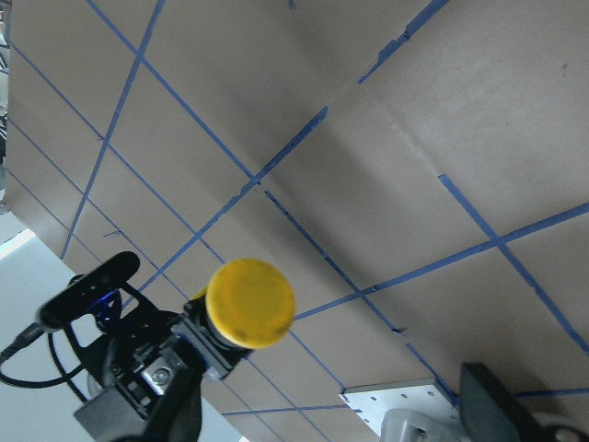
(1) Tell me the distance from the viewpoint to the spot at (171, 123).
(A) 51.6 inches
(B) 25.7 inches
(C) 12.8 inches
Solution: (B) 25.7 inches
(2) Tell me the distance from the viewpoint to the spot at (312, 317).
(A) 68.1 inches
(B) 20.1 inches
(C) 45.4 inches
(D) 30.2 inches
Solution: (D) 30.2 inches
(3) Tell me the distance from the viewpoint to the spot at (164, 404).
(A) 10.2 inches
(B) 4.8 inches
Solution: (B) 4.8 inches
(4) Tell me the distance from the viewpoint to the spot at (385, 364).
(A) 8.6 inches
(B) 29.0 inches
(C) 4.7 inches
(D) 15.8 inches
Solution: (B) 29.0 inches
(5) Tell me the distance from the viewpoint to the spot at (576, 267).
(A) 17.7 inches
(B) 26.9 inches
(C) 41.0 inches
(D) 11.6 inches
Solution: (A) 17.7 inches
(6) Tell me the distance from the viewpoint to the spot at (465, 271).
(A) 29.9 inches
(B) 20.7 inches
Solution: (B) 20.7 inches
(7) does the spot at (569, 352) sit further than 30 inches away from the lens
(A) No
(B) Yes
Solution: (A) No
